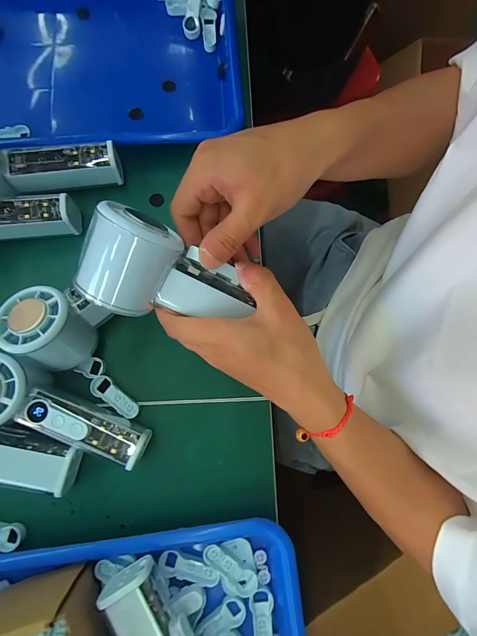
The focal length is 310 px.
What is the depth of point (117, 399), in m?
0.28
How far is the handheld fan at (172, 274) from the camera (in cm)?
22.1
